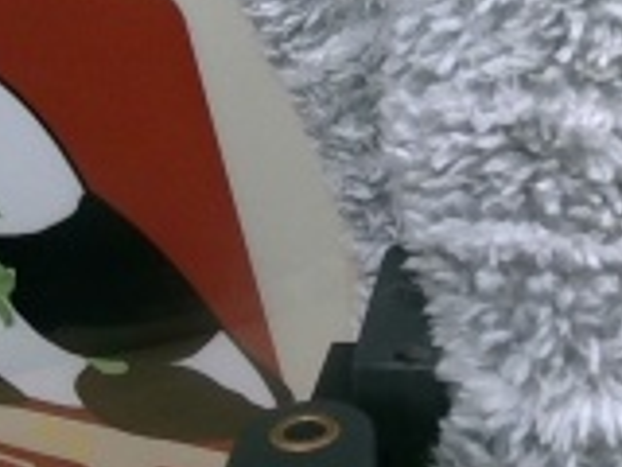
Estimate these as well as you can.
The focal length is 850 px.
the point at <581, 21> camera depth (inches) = 2.7
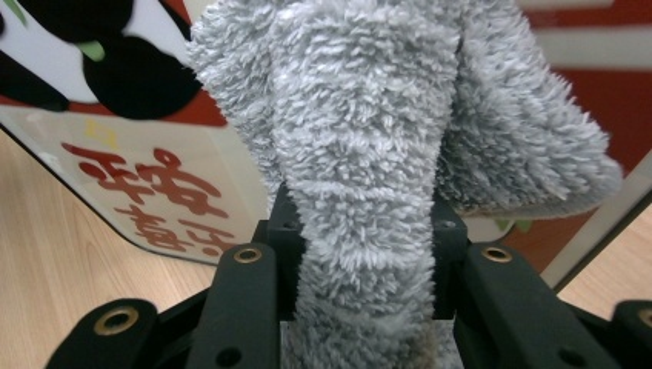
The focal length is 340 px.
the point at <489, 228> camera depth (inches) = 5.4
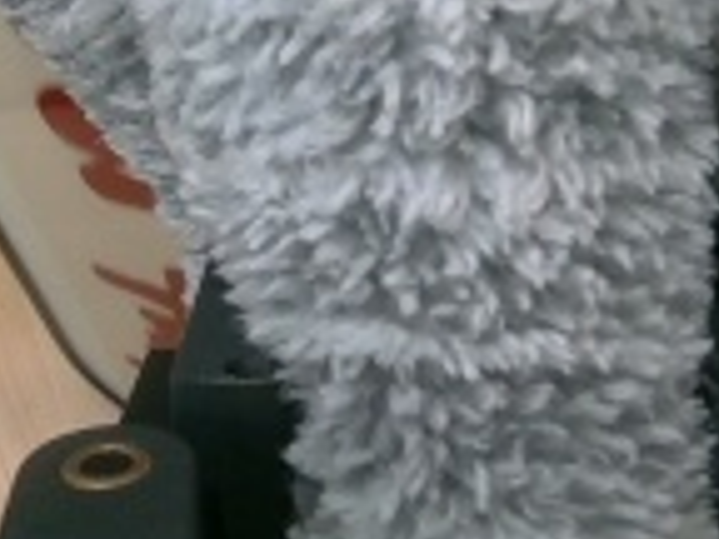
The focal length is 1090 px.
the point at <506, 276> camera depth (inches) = 2.7
